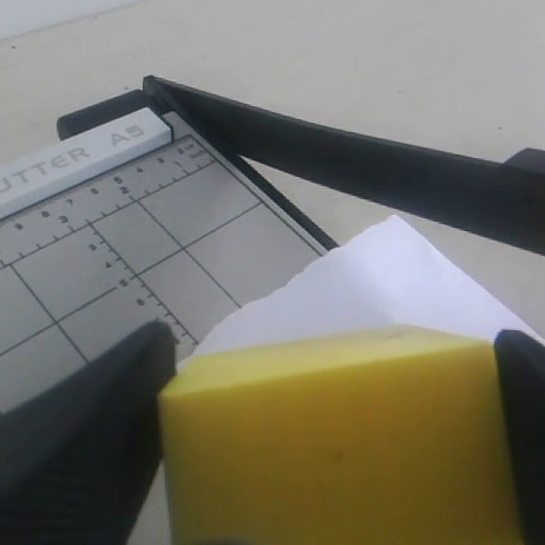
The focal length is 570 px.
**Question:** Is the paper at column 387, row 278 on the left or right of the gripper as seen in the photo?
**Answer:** right

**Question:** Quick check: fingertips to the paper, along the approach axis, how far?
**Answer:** 10.2cm

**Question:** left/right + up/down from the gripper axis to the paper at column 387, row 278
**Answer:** right: 2.2cm; down: 2.6cm

